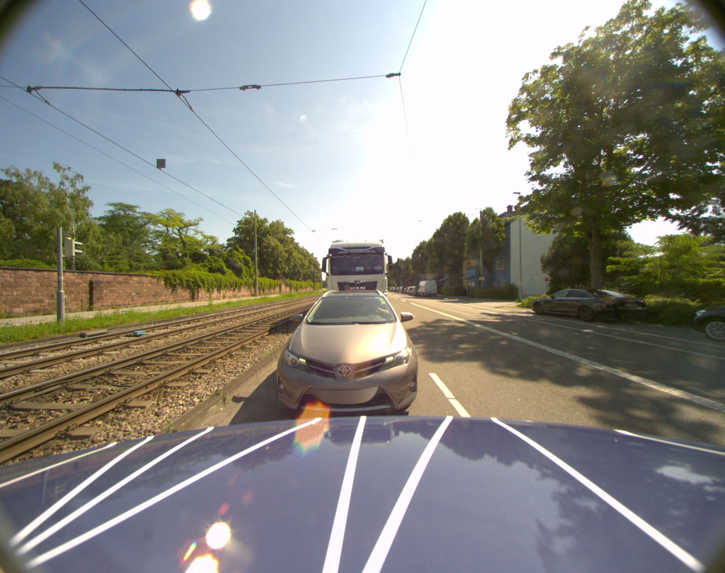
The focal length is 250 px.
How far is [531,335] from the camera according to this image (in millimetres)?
8081

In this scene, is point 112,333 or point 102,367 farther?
point 112,333

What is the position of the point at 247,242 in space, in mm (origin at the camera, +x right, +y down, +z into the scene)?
(-24746, -9816, 54017)

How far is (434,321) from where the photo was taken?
11410mm

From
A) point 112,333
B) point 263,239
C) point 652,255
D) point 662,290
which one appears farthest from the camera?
point 263,239

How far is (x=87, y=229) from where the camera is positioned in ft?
84.3

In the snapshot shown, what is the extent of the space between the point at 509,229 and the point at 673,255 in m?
18.3

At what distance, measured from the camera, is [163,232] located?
38.8 m

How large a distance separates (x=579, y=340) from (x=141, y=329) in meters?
15.0

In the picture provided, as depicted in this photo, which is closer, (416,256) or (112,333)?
(112,333)

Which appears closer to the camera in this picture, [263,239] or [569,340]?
[569,340]

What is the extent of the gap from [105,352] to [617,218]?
21.0 meters

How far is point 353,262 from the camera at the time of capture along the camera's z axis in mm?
12197

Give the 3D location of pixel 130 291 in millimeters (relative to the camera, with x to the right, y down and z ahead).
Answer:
(-14423, 128, 15711)

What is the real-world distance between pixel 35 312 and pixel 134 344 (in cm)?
825

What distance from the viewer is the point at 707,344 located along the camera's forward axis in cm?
725

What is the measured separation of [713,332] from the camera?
23.3 feet

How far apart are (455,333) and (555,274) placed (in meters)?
18.7

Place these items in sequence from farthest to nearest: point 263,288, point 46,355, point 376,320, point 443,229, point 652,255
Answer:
point 443,229 → point 263,288 → point 652,255 → point 46,355 → point 376,320

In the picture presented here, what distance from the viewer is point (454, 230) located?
39.3 meters

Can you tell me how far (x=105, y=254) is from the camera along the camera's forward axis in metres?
27.8

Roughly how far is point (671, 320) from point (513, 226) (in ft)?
76.7

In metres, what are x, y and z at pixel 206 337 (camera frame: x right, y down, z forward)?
(-5.35, 1.64, 8.62)
